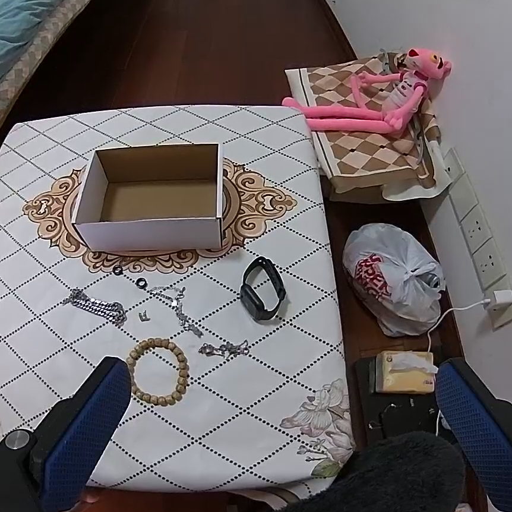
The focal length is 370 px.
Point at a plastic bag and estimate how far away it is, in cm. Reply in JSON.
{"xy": [395, 277], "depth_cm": 75.9}
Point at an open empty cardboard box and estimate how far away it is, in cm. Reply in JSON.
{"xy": [152, 197], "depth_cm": 48.0}
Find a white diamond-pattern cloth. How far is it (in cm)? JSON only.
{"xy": [47, 280], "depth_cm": 40.7}
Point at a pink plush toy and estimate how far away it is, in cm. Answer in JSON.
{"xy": [398, 119], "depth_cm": 79.2}
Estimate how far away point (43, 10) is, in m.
0.683
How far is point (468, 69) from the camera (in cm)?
68.8
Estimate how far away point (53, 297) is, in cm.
39.7
